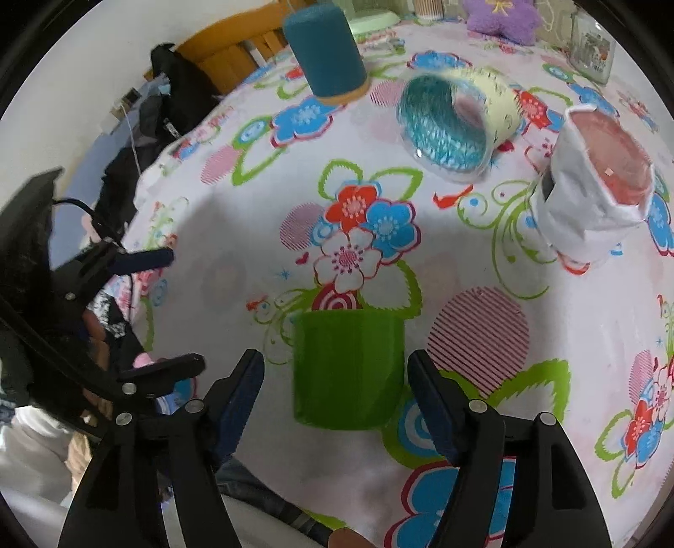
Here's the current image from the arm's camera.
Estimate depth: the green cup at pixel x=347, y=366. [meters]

0.092

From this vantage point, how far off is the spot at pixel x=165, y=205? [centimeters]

25.8

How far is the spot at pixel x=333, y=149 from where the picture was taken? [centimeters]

19.2

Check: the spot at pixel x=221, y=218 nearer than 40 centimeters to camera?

yep

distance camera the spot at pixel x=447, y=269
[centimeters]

13.6

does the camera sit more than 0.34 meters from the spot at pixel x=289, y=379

nope

